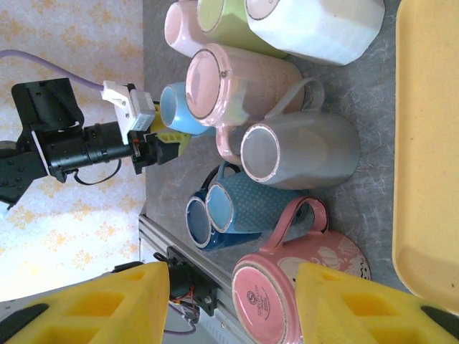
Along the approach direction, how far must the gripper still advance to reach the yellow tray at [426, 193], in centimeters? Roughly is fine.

13cm.

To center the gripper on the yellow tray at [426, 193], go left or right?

Right.

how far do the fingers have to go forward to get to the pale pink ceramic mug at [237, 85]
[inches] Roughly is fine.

8in.

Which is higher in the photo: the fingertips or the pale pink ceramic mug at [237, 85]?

The pale pink ceramic mug at [237, 85].

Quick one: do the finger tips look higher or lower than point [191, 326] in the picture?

Higher.

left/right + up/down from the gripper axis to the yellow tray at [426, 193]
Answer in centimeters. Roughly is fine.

16cm to the right, 5cm down.

